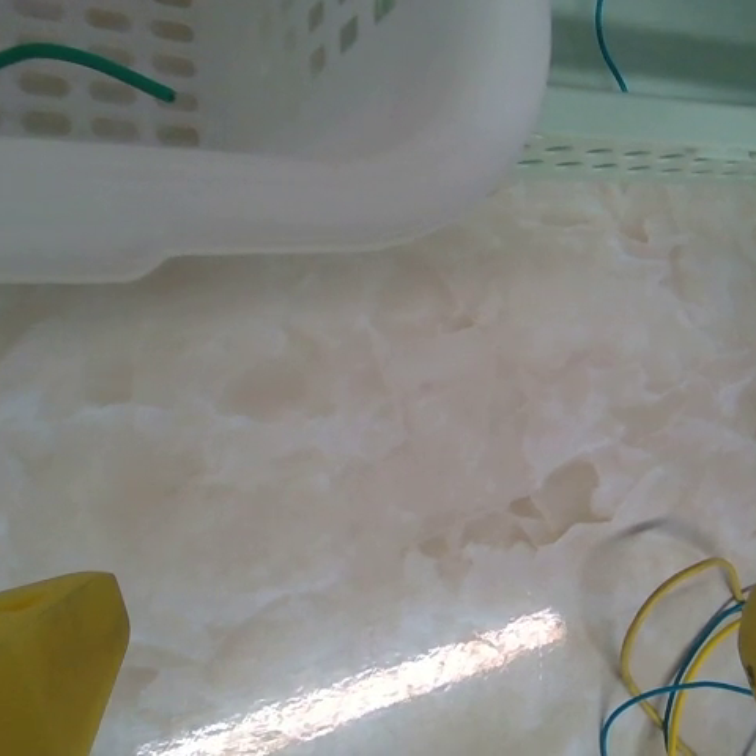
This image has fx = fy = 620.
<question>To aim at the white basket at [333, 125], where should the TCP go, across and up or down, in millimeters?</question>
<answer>left: 22, up: 64</answer>
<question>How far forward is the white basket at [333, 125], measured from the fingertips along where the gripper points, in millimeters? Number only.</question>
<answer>72</answer>
